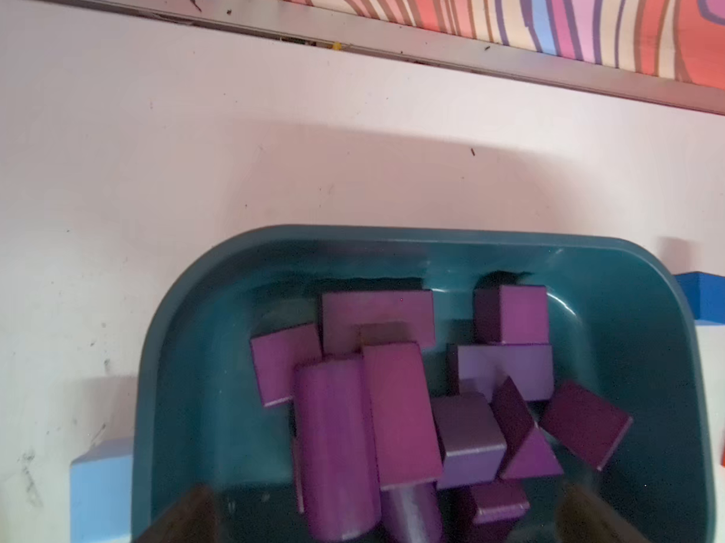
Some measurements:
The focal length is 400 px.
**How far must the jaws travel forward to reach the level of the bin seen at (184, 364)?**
about 66 millimeters

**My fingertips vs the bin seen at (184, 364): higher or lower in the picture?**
lower

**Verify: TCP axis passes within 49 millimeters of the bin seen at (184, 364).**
nope

